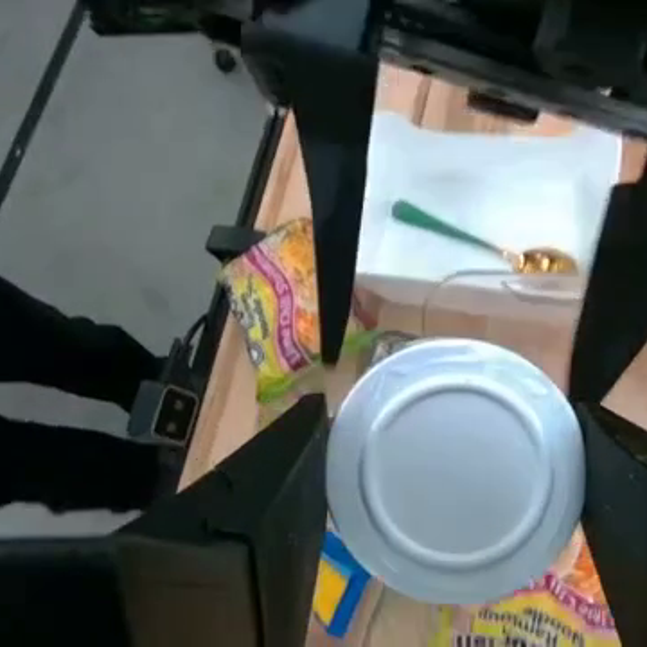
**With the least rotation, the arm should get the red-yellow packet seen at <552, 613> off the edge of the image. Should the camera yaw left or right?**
left

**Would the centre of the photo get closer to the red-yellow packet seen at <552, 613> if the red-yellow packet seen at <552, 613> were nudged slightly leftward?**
yes

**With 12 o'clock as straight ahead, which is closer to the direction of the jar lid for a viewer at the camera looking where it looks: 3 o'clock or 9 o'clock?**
3 o'clock

